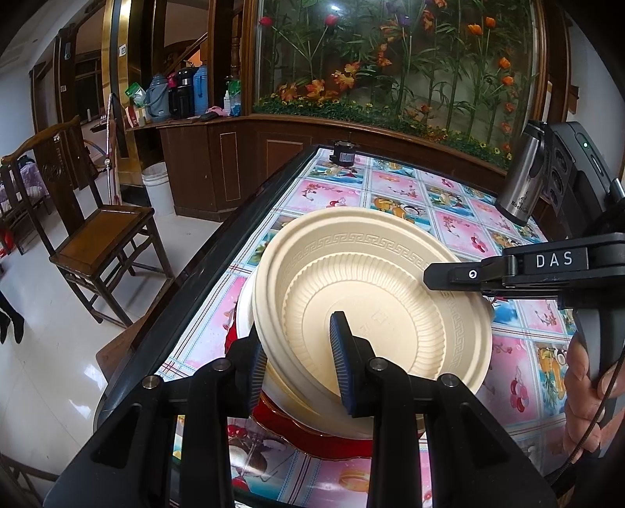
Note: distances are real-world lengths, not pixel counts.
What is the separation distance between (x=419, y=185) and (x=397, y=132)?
0.838m

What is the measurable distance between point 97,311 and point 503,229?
5.611 feet

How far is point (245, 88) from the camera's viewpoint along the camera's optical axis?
114.8cm

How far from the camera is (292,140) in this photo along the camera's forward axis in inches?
51.36

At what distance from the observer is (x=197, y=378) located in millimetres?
68

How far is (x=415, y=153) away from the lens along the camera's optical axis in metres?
1.156

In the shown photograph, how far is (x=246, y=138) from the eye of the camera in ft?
4.421

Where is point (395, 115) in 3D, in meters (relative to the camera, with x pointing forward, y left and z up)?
(1.136, -0.544, 0.808)

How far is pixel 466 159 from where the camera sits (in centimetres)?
106.7

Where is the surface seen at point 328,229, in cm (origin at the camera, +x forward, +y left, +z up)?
(15.9, -1.9, 1.8)

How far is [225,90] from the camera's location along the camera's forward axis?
122.9 cm

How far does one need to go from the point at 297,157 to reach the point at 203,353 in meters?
0.554

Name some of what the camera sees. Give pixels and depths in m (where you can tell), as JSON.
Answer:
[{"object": "patterned tablecloth", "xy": [395, 192], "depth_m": 0.498}, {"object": "white dish", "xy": [244, 313]}, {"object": "steel flask", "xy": [522, 184]}, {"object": "red glass plate", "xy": [332, 446]}, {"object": "wooden chair", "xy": [106, 242], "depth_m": 0.702}, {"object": "cream ridged bowl", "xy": [371, 293], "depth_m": 0.168}]

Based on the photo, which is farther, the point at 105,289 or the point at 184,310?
the point at 105,289

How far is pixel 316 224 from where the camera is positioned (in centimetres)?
15.4

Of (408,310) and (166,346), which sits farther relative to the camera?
(166,346)

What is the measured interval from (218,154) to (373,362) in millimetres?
1539

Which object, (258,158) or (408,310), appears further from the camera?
(258,158)
